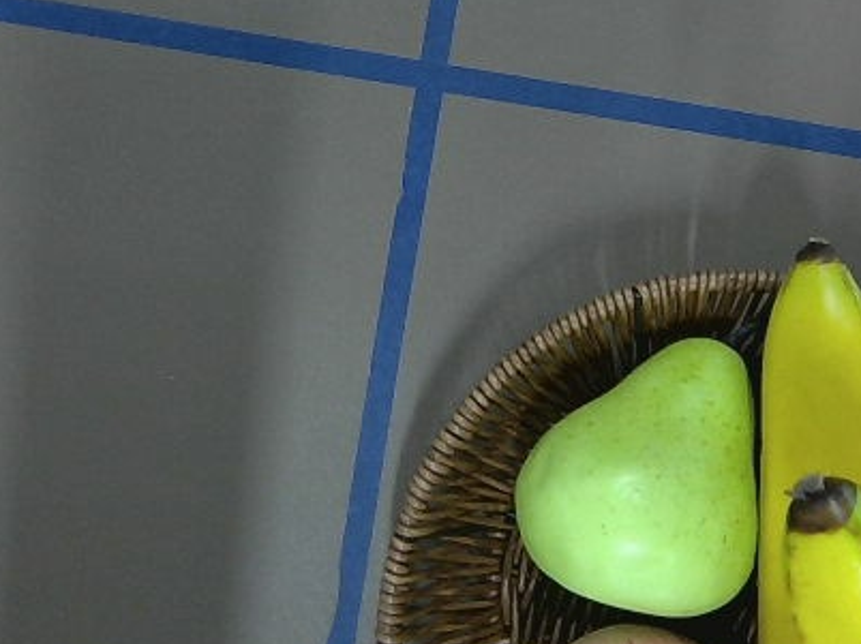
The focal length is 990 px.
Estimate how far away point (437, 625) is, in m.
0.34
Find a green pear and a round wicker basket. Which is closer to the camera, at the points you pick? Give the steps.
Green pear: pixel (639, 486), depth ≈ 29.1 cm
Round wicker basket: pixel (472, 619), depth ≈ 34.6 cm
Depths: 29.1 < 34.6
Closer: green pear
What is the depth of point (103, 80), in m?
0.35
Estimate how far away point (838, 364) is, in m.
0.29
